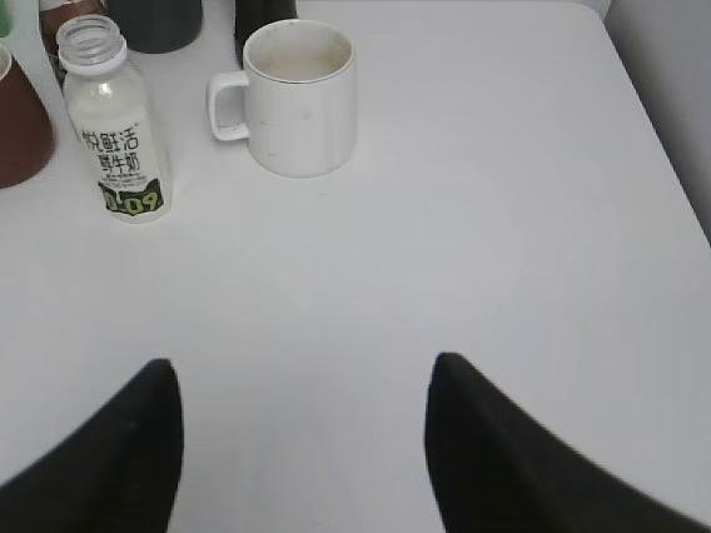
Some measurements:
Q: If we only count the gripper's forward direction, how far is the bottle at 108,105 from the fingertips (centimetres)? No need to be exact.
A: 29 cm or so.
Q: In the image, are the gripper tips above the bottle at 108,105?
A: No.
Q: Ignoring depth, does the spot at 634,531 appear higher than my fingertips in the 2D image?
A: No.
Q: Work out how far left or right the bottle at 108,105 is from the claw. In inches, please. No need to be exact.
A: Maybe 5 in left.
